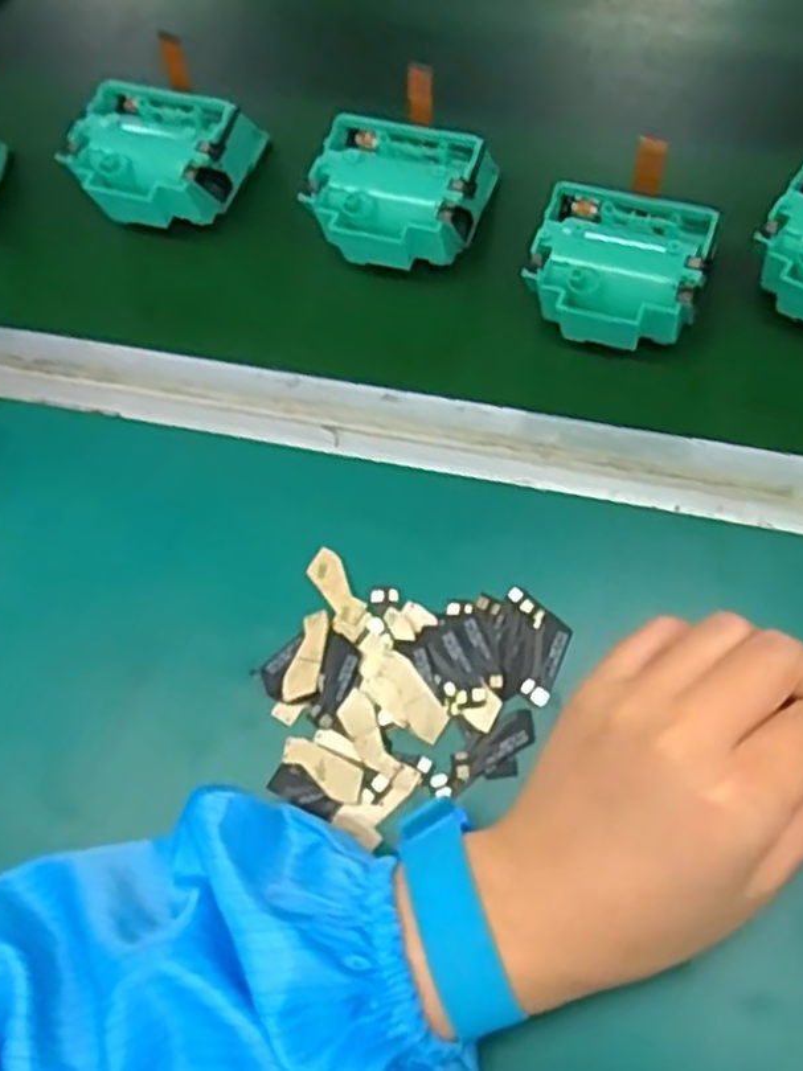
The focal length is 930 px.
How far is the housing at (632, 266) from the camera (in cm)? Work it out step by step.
Edge pixels: (528, 252), (704, 285)
True size ≈ 8.1 cm
Apparent size = √((704 - 528)² + (285 - 252)²) = 179 px
Depth = focal length · true size / apparent size = 930 · 8.1 / 179 = 42.1 cm
